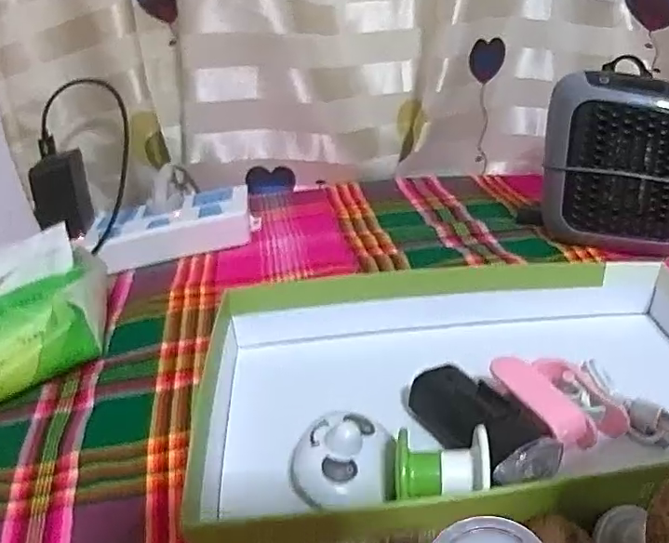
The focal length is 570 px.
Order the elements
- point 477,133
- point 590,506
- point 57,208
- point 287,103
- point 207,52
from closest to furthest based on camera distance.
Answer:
point 590,506
point 57,208
point 207,52
point 287,103
point 477,133

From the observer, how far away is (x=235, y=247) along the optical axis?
0.435m

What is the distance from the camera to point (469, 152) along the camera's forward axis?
55.1cm

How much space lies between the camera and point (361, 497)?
18.6 centimetres

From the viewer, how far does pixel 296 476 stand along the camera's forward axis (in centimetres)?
19.6

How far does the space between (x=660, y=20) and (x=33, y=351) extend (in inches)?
23.58

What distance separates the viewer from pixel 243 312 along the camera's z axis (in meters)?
0.292

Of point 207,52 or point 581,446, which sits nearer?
point 581,446

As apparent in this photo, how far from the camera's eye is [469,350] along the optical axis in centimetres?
28.1

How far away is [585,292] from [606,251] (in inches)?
4.56

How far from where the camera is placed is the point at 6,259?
1.010 ft

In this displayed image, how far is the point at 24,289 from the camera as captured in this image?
309 mm

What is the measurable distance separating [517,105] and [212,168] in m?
0.289

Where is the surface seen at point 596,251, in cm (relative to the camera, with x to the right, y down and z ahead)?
(18.8, -2.0, 38.8)

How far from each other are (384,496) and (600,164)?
0.936 ft

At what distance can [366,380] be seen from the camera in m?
0.267

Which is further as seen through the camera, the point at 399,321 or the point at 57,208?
the point at 57,208

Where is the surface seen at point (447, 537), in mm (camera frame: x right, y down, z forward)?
(22, 54, 106)

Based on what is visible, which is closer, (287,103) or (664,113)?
(664,113)

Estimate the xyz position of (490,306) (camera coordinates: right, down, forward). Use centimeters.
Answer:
(8.2, 1.8, 29.4)

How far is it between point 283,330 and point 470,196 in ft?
0.897

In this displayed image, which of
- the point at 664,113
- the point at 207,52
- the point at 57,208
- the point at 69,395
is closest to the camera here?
the point at 69,395

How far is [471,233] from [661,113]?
0.168 meters
